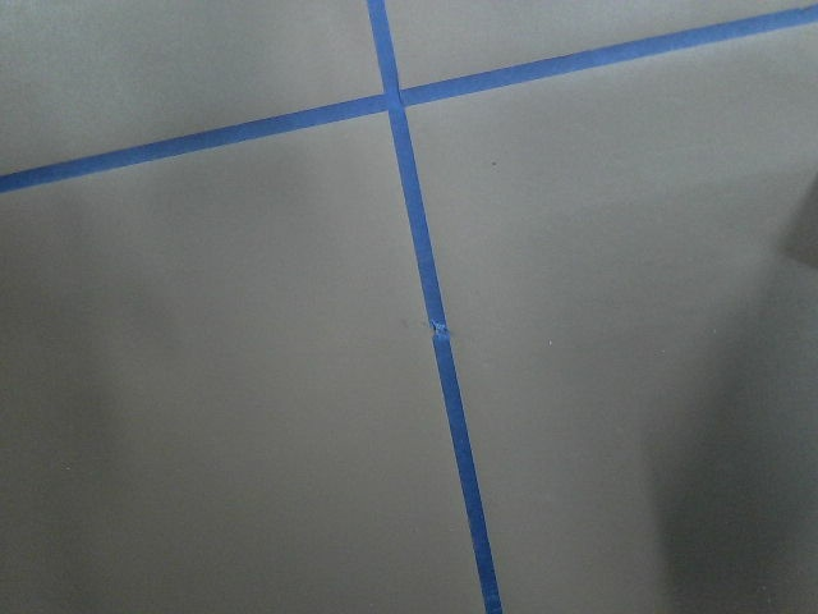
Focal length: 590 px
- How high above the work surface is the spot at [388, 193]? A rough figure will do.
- 0 mm
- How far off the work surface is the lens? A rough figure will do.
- 353 mm
